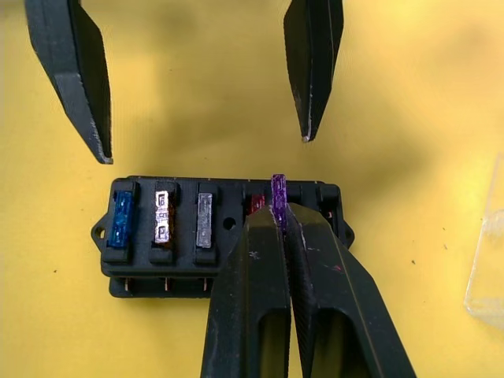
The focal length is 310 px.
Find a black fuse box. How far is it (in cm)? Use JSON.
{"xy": [144, 268], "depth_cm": 10.6}
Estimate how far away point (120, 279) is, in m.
0.12
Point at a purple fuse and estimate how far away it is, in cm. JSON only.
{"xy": [279, 184], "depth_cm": 10.4}
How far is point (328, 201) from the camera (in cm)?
13.0
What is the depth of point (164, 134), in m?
0.15
